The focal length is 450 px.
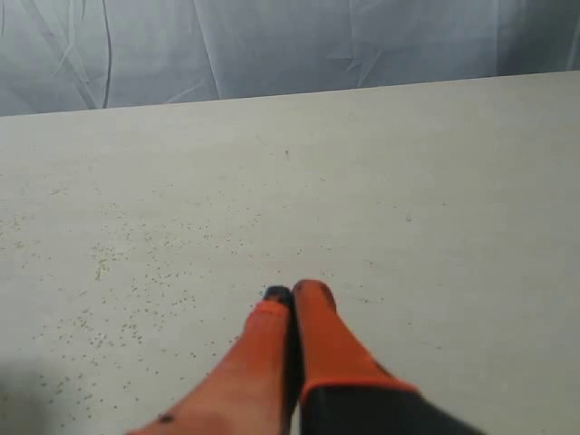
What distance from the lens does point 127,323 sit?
1.132ft

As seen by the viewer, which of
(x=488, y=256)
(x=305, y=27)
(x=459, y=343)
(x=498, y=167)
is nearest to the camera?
(x=459, y=343)

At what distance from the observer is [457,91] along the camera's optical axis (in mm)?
602

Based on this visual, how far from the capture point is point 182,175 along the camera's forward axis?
20.21 inches

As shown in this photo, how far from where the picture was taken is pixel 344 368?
78 millimetres

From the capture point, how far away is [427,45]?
0.718 m

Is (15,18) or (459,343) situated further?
(15,18)

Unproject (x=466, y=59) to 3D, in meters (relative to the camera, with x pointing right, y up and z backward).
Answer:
(0.285, 0.224, -0.724)

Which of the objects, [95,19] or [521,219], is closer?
[521,219]

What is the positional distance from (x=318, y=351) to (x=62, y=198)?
1.623 ft

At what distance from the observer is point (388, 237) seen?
38.6cm

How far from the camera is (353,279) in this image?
0.352 metres

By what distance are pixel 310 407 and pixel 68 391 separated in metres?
0.274

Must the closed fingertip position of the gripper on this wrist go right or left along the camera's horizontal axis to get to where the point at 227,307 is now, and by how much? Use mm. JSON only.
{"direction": "left", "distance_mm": 49}

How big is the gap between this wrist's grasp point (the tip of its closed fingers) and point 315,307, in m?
0.020

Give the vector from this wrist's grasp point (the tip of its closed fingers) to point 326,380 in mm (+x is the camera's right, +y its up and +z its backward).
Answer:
(5, 4, 46)

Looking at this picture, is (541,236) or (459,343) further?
(541,236)

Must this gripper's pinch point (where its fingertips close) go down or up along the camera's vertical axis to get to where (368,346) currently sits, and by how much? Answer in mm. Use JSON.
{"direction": "down", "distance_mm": 66}

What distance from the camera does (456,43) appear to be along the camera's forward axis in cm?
71.0

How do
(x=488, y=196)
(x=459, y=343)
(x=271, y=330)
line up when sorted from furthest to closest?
(x=488, y=196) > (x=459, y=343) > (x=271, y=330)

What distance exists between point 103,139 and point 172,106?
0.117m

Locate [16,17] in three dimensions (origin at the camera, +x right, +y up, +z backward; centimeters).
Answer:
(-47.0, 31.3, -77.7)

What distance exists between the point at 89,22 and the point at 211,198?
496 mm

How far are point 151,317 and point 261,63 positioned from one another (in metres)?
0.534

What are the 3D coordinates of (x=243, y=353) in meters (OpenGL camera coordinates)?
(-0.008, -0.029, -0.083)

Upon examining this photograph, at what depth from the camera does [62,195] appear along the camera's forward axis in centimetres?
51.1

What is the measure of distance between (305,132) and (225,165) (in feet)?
0.371
